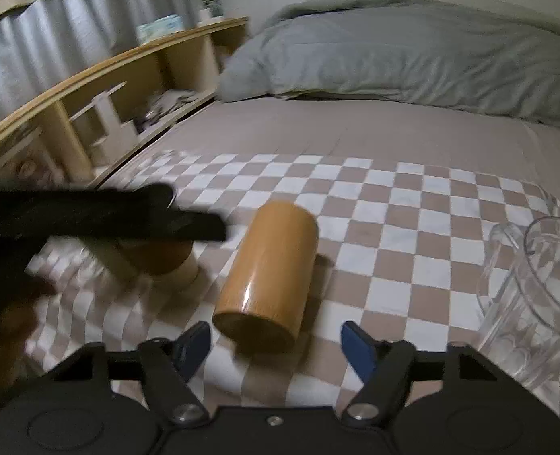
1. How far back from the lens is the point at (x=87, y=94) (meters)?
0.75 m
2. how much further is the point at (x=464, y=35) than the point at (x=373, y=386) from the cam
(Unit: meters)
0.65 m
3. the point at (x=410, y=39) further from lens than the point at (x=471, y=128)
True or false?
true
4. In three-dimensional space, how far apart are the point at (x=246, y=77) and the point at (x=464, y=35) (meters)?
0.78 m
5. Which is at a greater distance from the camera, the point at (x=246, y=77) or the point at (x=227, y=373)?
the point at (x=246, y=77)
